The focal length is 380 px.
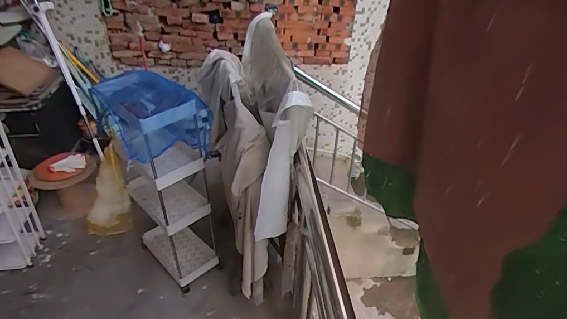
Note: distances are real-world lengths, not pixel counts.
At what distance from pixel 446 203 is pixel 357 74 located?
1.620 meters

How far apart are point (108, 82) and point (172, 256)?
86.8 centimetres

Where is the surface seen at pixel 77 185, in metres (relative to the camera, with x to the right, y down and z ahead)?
(-1.068, 0.137, 1.943)

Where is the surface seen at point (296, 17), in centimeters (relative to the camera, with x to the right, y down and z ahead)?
(7.8, -83.4, 219.6)

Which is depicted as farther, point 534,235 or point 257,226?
point 257,226

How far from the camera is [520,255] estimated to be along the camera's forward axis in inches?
32.06

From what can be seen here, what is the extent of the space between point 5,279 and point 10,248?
0.133 meters

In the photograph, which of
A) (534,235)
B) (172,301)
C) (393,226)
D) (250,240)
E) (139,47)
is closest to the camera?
(534,235)

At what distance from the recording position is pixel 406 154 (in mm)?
1495

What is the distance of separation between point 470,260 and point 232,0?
5.706 ft

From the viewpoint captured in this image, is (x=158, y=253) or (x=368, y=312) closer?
(x=158, y=253)

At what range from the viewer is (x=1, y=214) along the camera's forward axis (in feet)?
5.026

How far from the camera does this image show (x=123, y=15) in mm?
2047

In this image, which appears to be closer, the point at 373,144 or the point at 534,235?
the point at 534,235

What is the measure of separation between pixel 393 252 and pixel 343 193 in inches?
26.57

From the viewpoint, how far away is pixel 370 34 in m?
2.365

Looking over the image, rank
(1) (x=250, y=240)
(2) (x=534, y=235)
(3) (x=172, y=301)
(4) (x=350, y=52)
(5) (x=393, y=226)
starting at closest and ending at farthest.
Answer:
(2) (x=534, y=235) → (1) (x=250, y=240) → (3) (x=172, y=301) → (4) (x=350, y=52) → (5) (x=393, y=226)

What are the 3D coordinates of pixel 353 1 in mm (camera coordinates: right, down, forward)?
(411, -922, 2196)

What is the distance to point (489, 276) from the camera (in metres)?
0.820

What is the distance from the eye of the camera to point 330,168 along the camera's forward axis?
2.566m

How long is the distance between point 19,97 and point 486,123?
6.276 feet

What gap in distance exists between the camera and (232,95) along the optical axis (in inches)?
50.15

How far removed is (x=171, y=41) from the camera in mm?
2159
